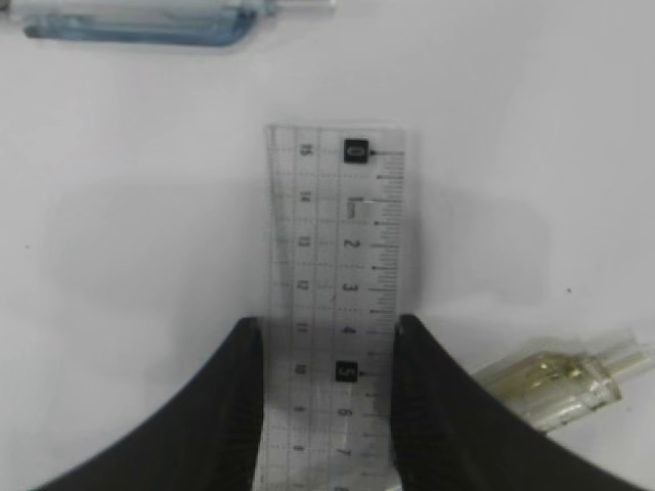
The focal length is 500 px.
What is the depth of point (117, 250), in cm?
11.5
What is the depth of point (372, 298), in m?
0.11
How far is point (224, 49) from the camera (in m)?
0.10
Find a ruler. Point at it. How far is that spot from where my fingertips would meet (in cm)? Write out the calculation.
Where the fingertips would meet: at (325, 331), depth: about 12.1 cm
Ruler: at (335, 176), depth: about 10.8 cm
Forward = object depth - fingertip depth = 10.8 - 12.1 = -1.3 cm
Right of the fingertips: about 0.2 cm
Down from the fingertips: about -3.6 cm
Distance = sqrt(forward^2 + right^2 + down^2) = sqrt((-1.3)^2 + 0.2^2 + (-3.6)^2) = 3.8 cm
